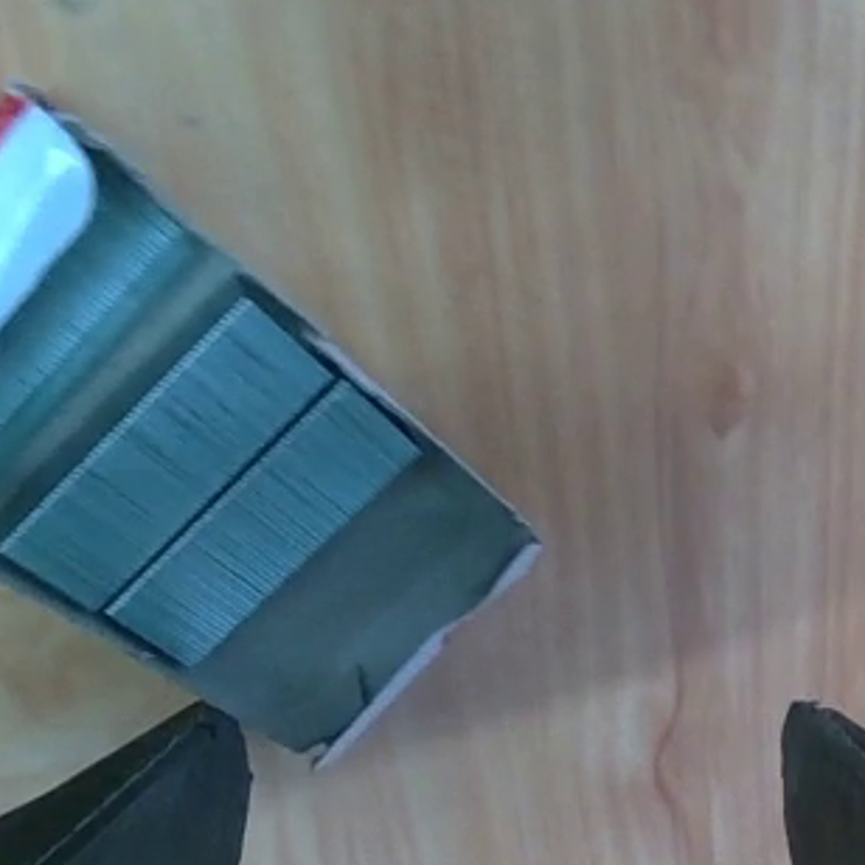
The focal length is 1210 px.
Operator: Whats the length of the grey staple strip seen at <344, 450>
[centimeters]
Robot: 3.6
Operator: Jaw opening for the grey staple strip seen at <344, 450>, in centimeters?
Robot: 1.2
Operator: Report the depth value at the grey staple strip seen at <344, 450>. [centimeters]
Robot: 12.8
